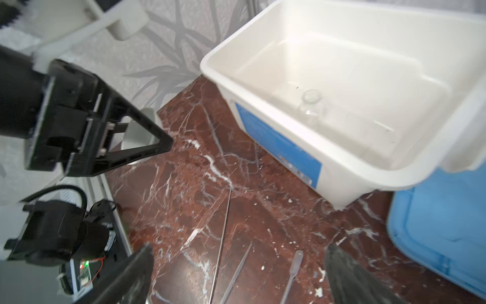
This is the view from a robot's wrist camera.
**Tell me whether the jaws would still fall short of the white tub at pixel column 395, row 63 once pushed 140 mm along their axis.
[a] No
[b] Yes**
[b] Yes

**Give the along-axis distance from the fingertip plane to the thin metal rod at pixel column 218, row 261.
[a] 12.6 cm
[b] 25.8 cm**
[a] 12.6 cm

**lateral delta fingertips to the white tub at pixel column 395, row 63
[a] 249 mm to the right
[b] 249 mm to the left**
[a] 249 mm to the right

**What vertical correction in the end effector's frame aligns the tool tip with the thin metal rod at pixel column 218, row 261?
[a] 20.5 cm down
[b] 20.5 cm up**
[a] 20.5 cm down

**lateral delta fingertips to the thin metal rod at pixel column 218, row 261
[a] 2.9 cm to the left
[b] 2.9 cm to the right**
[a] 2.9 cm to the left

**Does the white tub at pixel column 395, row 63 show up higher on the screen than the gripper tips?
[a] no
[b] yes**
[b] yes

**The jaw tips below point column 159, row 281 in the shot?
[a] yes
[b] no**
[b] no

